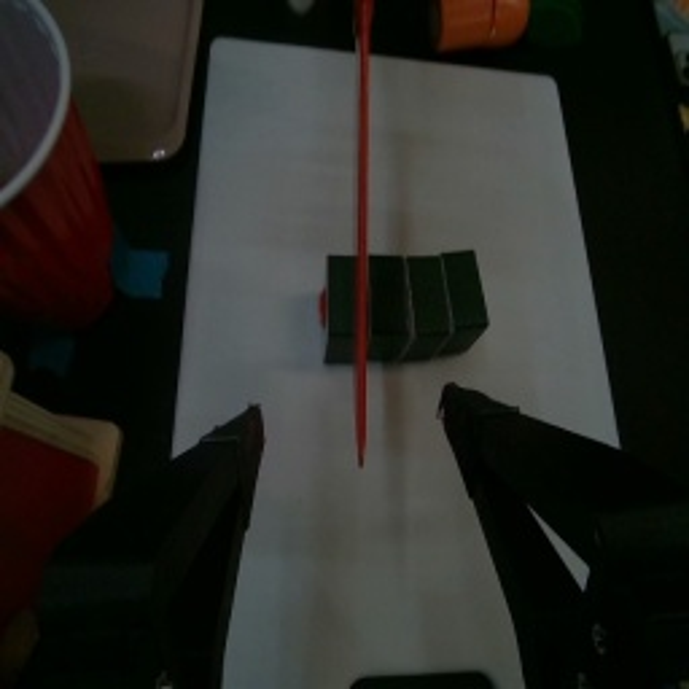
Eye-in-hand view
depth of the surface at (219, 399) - 0.25 m
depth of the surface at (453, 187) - 0.31 m
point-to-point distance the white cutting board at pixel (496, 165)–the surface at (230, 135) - 0.20 m
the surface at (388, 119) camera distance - 0.32 m
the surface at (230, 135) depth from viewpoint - 0.30 m
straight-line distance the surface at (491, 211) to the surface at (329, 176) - 0.12 m
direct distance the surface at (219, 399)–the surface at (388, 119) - 0.20 m
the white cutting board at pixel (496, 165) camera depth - 0.32 m
